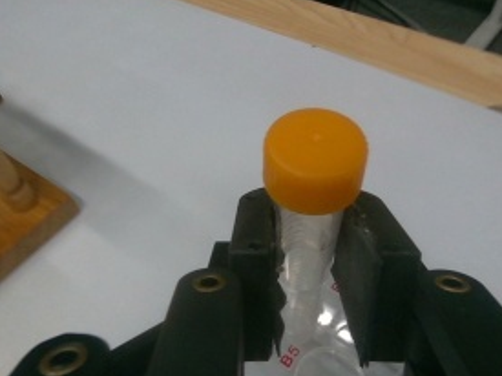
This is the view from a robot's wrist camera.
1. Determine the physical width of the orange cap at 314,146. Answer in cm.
1.6 cm
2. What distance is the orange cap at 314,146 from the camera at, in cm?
6.4 cm
